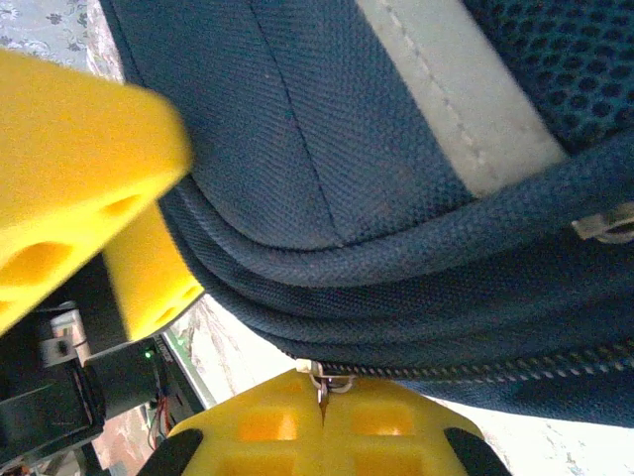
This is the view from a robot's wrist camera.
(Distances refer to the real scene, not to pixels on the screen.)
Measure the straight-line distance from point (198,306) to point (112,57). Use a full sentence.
The distance separating point (198,306) and point (112,57) is roughly 0.251 m.
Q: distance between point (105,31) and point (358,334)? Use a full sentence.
Taking depth into account, point (105,31) and point (358,334) are 0.417 m apart.
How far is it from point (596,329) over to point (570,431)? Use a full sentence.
The real-world distance between point (596,329) and point (570,431) is approximately 0.101 m.
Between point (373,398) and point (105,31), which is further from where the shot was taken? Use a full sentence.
Of point (105,31) and point (373,398), the one sitting further away is point (105,31).
